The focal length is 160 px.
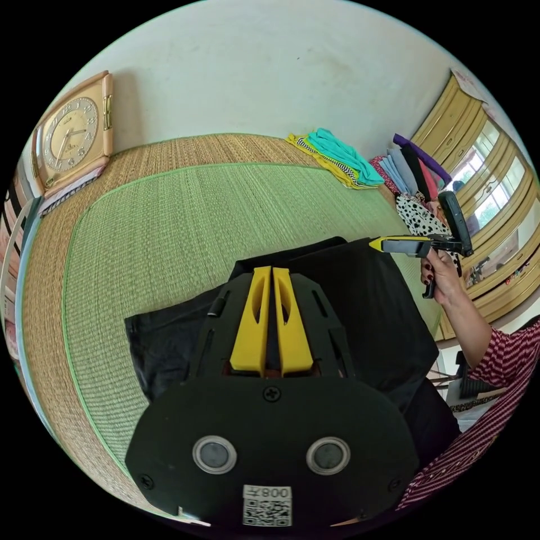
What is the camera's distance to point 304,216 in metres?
0.342

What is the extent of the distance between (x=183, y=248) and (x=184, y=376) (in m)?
0.189

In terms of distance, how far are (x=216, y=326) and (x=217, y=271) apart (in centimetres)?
16.9

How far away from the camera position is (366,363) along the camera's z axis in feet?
0.730

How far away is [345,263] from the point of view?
298 millimetres

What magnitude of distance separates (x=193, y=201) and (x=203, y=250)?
124 millimetres

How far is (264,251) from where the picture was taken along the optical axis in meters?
0.271

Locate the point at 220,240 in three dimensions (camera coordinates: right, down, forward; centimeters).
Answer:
(-8.8, -5.9, 25.5)

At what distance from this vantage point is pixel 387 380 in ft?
0.701

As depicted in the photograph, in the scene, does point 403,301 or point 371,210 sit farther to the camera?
point 371,210

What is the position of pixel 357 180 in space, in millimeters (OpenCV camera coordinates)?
(298, -330, 446)

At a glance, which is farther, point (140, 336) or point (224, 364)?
point (140, 336)

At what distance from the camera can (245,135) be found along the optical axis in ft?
1.524

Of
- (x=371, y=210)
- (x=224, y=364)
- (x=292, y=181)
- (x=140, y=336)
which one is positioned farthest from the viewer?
(x=371, y=210)

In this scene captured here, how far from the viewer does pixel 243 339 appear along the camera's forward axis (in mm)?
71

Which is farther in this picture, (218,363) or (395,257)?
(395,257)

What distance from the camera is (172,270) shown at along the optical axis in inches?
8.33

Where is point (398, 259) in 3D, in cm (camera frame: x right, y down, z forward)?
(40.7, -5.3, 41.2)

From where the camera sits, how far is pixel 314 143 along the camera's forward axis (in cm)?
48.1

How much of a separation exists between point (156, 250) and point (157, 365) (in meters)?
0.174

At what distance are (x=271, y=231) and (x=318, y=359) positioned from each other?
10.35 inches

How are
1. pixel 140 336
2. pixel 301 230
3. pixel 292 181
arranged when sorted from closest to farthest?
1. pixel 140 336
2. pixel 301 230
3. pixel 292 181

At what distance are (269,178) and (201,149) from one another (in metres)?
0.243
